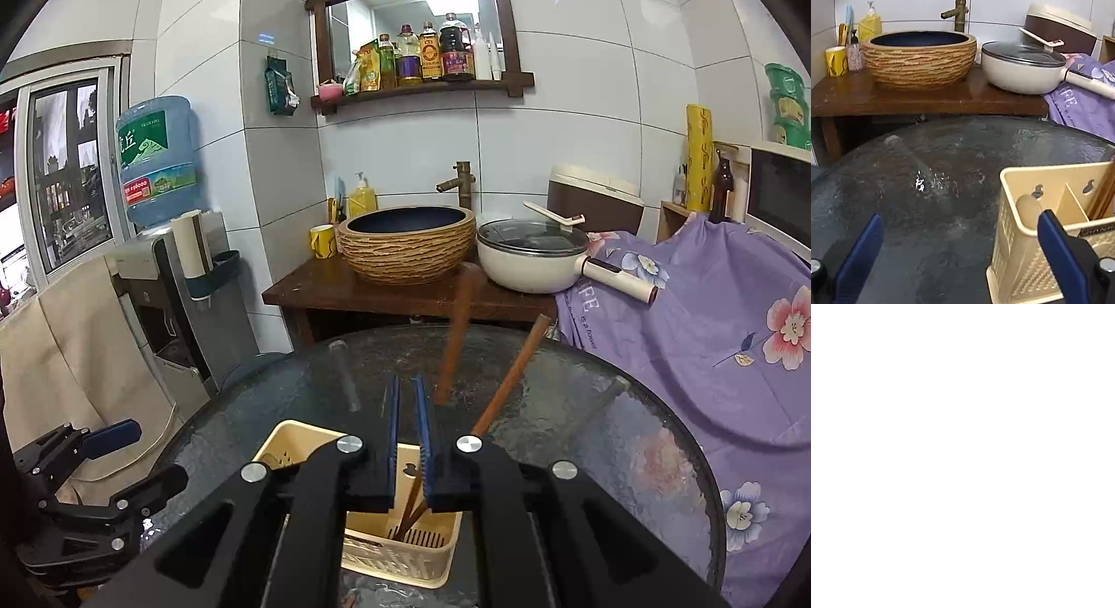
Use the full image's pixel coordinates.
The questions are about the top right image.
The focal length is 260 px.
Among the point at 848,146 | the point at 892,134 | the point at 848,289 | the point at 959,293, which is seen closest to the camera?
the point at 848,289

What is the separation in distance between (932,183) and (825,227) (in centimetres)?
19.3

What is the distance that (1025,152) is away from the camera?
53.2 cm

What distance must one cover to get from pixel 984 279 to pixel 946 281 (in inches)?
1.89

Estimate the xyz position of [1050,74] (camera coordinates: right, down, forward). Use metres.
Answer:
(0.262, -0.232, 0.715)

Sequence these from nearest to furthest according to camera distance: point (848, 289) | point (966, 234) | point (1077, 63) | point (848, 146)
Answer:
1. point (848, 289)
2. point (966, 234)
3. point (1077, 63)
4. point (848, 146)

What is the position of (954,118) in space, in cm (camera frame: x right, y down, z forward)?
(-2.1, -8.3, 63.9)

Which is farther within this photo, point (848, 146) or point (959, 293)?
point (848, 146)

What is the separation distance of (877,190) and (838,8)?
939 mm

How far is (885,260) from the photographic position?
0.996 feet

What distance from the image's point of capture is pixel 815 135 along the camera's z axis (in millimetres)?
826

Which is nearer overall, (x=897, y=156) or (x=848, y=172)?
(x=848, y=172)

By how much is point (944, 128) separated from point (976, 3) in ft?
2.31

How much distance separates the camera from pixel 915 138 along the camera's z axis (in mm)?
555

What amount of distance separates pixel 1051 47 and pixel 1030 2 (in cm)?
38.1

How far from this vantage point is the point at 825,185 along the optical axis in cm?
41.0

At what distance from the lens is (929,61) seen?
68.4 cm

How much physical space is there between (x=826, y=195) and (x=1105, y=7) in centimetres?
138.6

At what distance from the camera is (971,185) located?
0.44 meters

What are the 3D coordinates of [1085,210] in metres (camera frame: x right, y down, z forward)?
(0.137, 0.066, 0.259)

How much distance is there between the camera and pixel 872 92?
76.0cm

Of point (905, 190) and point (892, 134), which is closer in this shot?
point (905, 190)

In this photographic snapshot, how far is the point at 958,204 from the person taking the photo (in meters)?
0.40
